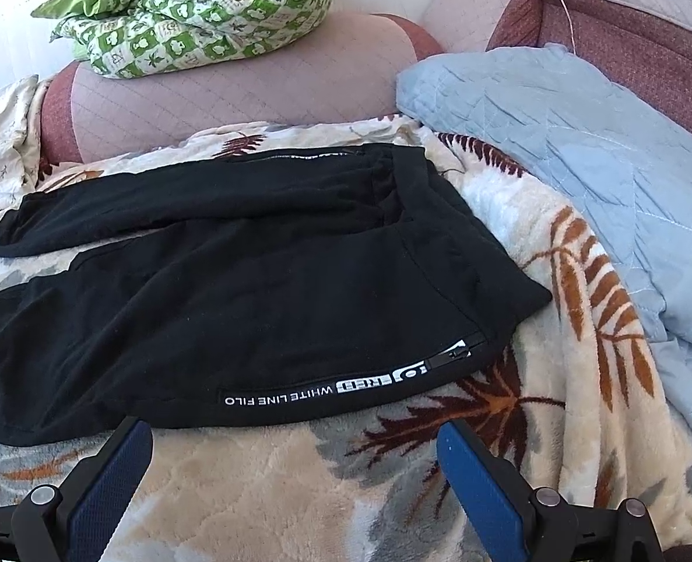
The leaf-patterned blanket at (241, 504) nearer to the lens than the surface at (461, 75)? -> yep
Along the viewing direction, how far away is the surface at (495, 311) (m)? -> 0.210 m
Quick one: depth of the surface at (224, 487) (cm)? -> 13.3 cm
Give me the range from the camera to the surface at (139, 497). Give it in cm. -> 12.1 cm
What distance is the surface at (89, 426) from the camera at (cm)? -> 13.6 cm
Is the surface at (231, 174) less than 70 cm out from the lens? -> yep
